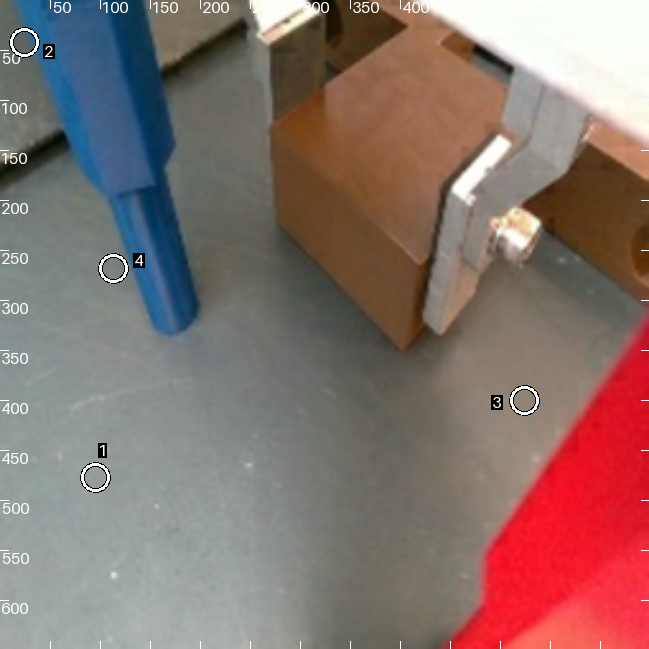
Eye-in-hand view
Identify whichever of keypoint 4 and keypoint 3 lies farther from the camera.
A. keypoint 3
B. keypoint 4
B.
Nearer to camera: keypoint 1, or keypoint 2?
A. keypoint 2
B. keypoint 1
B.
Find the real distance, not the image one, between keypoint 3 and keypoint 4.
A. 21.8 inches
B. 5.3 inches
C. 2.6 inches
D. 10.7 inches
B.
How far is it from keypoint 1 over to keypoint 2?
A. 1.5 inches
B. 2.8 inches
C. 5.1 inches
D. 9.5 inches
C.
